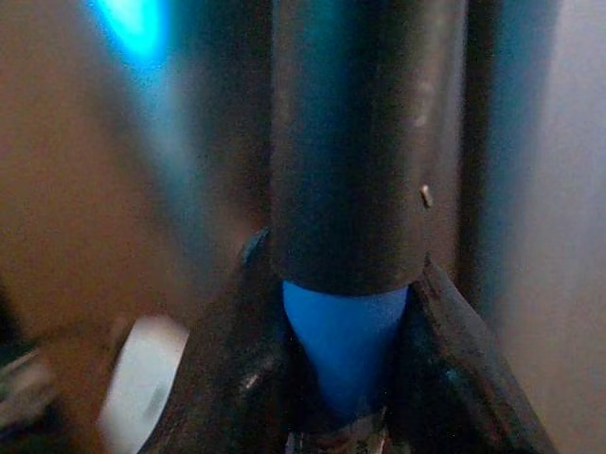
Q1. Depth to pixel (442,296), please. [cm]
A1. ~6.7 centimetres

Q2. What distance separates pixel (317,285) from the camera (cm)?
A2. ~5.8 centimetres

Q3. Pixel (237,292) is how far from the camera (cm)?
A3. ~6.8 centimetres

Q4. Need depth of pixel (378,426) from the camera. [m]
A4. ~0.072 metres

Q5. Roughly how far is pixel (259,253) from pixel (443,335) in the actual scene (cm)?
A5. ~3.7 centimetres

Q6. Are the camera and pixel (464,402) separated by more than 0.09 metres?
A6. No

